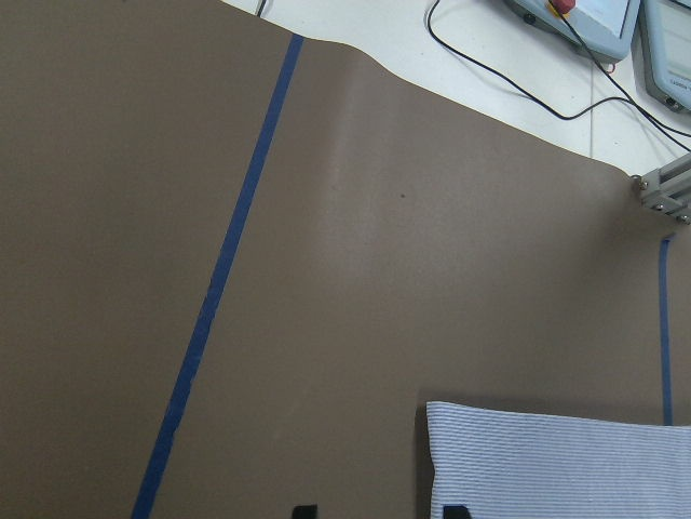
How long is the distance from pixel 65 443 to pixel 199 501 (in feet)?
0.274

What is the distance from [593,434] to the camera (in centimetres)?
40.3

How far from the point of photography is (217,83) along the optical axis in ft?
1.285

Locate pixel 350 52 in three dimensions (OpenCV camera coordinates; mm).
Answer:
(4, -185, 443)

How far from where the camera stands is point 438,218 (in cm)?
42.0

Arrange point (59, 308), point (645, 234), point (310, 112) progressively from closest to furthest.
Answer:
point (59, 308) → point (310, 112) → point (645, 234)

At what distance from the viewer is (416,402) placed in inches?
14.30

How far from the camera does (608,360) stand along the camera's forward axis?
0.432 m

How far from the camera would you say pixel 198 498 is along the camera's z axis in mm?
299

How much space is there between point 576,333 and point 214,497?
31.5 cm

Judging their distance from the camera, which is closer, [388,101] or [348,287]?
[348,287]

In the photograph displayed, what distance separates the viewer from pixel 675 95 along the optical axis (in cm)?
72.2

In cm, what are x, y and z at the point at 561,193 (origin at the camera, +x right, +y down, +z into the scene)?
(20.5, -6.6, 47.6)

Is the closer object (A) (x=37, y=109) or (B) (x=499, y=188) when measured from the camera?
(A) (x=37, y=109)

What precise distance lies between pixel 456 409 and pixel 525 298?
4.61 inches

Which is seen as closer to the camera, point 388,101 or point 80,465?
point 80,465

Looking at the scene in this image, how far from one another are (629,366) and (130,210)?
1.394 ft

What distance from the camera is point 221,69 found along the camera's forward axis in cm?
39.7

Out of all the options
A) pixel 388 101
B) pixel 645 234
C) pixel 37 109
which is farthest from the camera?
pixel 645 234

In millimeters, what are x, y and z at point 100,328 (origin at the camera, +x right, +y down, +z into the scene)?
(-152, 41, 311)

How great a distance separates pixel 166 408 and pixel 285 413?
0.244 ft

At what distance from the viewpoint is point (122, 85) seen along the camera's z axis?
0.365 meters

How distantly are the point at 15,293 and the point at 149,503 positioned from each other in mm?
148
